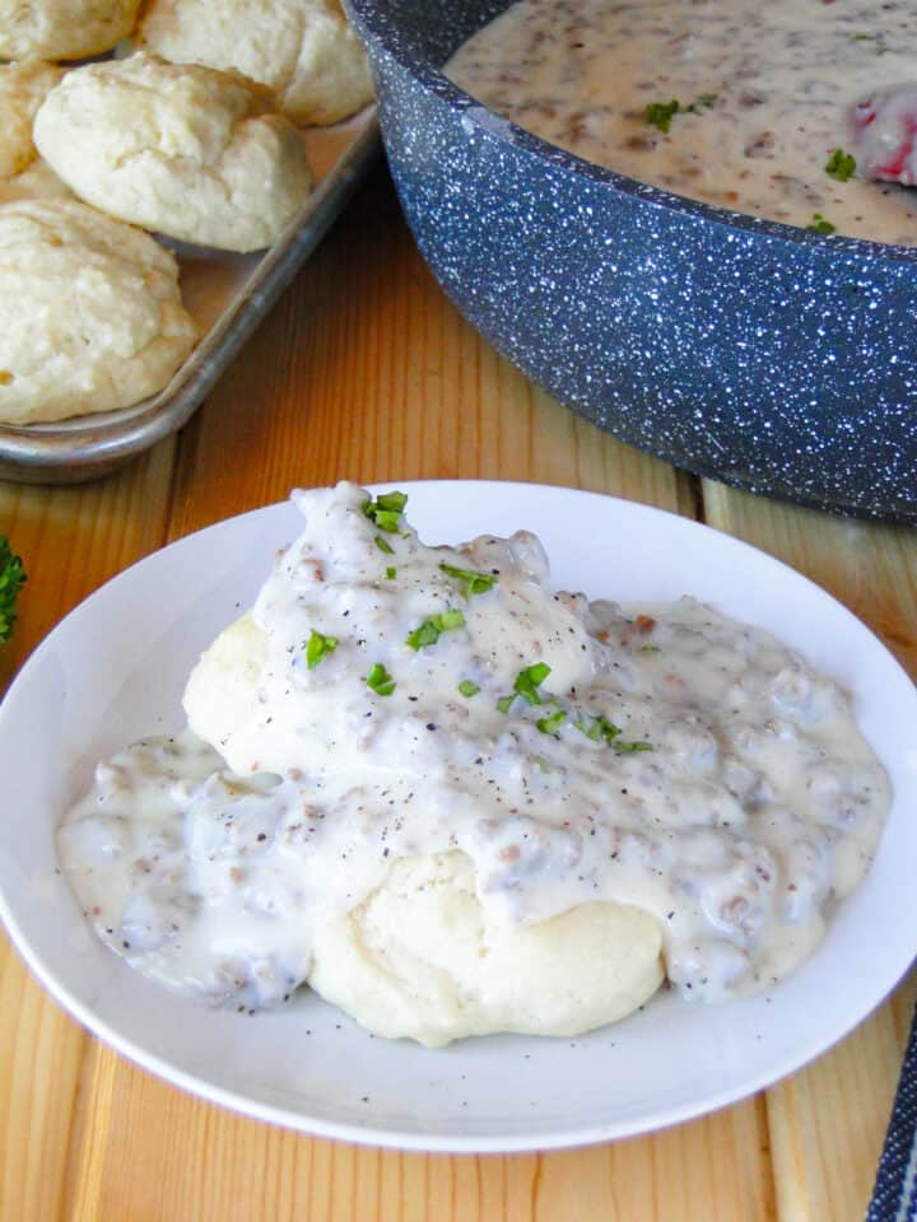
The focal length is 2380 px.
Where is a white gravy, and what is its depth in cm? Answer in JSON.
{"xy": [485, 770], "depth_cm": 51.9}
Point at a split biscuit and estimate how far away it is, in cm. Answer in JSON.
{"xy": [479, 965], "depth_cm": 50.5}
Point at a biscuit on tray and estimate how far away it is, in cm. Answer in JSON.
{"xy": [177, 152], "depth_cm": 69.3}
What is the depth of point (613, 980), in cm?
50.4
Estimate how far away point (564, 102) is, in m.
0.710
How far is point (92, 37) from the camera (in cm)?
76.0
